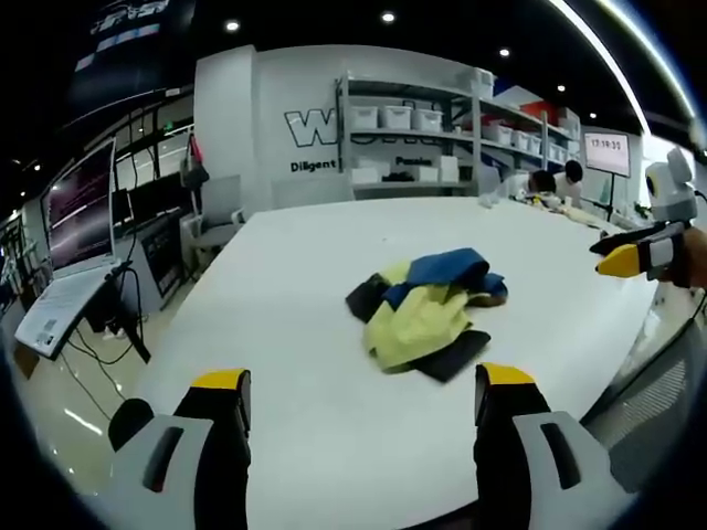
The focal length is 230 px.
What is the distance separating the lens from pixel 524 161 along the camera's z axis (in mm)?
2976

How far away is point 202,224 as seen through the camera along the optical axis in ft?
6.43

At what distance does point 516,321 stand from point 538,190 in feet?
5.76

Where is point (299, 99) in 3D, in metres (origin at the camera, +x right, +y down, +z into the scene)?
(-0.679, -1.903, 2.166)

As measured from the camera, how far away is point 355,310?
1.152 feet

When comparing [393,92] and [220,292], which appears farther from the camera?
[393,92]

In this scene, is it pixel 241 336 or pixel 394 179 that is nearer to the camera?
pixel 241 336

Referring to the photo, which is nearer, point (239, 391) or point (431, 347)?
point (239, 391)

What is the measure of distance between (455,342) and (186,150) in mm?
2724

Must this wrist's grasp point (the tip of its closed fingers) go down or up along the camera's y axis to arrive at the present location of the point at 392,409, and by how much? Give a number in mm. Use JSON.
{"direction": "down", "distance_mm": 97}

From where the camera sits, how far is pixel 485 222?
0.79 metres

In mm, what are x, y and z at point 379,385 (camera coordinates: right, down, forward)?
(23, 134, 233)

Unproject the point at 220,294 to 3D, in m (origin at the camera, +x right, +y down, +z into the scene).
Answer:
(-0.279, 0.060, 0.412)

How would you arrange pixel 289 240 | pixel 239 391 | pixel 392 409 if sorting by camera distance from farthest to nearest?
pixel 289 240 → pixel 392 409 → pixel 239 391

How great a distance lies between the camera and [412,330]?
0.881ft

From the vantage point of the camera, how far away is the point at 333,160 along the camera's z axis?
2.58 meters

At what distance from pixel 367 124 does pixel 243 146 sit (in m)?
1.30

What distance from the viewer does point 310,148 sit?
8.065 feet

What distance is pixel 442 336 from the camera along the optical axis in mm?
263

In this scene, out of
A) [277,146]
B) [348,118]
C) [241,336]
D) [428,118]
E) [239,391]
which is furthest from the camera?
[277,146]

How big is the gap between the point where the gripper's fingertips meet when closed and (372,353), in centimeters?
16.7

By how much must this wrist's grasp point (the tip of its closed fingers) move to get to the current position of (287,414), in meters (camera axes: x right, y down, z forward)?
(-0.071, 0.105, 0.074)

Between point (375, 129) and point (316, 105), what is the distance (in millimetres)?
913

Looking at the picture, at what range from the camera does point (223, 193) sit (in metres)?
1.92

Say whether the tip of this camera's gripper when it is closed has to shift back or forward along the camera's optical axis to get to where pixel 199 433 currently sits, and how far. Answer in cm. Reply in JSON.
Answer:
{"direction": "back", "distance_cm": 7.8}

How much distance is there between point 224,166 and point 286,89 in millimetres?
1140

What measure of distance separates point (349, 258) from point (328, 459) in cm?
42.4
